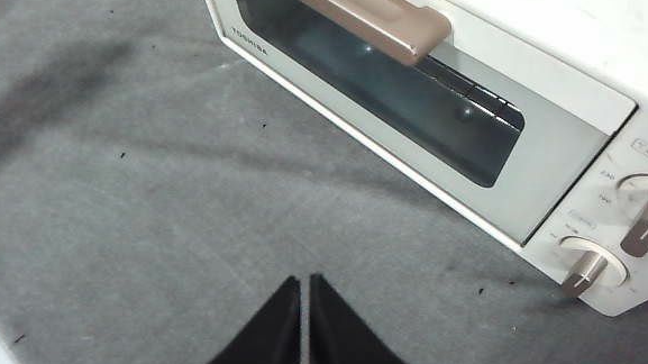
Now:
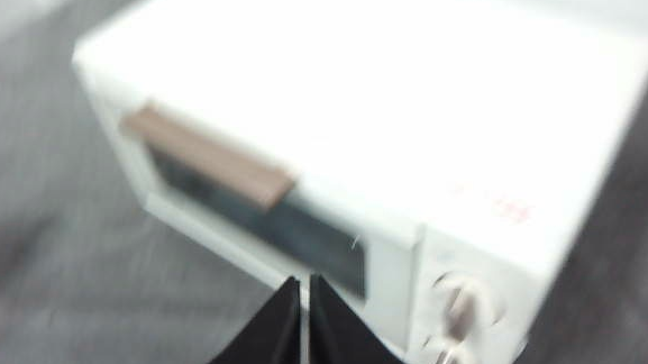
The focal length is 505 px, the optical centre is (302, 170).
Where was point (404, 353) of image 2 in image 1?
[523, 246]
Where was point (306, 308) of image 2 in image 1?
[406, 178]
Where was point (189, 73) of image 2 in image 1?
out of view
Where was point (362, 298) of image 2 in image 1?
[487, 183]
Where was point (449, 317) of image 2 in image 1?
[642, 221]
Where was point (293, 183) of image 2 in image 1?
[449, 30]
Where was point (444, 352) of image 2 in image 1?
[591, 251]
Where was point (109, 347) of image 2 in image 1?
[185, 192]
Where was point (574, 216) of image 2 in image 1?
out of view
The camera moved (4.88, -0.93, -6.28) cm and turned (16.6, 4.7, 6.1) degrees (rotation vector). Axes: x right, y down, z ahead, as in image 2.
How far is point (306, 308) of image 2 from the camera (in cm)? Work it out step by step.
Match in image 1: (406, 178)
Lens distortion: small
Corrected for the turn = (406, 178) rotated by (-16.6, -4.7, -6.1) degrees = (375, 318)
Shift in x = 375 - 306 = 69 px
Pixels from centre = 375 - 302 = 73 px
Depth = (focal length * move right - pixels from centre * move ahead) / shift = (505 * 4.88 - 73 * (-6.28)) / 69 = (2464.4 - (-458.44)) / 69 = 2922.84 / 69 = 42.4 cm
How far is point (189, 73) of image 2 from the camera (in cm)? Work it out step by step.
Match in image 1: out of view, so can't triangulate
Depth by eye ~ 36.0 cm
